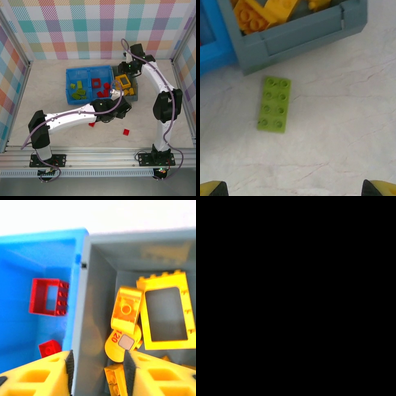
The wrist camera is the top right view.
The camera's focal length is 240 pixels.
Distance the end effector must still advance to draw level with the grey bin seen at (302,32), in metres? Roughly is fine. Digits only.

0.19

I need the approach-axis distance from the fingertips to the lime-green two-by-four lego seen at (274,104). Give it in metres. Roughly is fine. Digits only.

0.17

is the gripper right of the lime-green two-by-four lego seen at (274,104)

Yes.

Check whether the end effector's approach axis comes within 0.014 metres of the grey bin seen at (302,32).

No.

